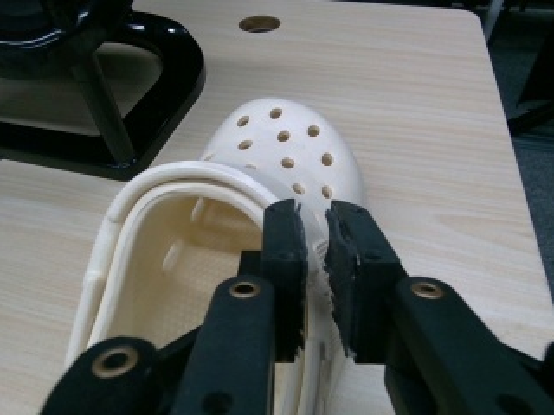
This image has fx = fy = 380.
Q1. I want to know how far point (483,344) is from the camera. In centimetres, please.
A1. 6.0

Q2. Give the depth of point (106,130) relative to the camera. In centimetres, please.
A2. 24.8

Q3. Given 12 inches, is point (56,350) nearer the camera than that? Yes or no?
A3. Yes.

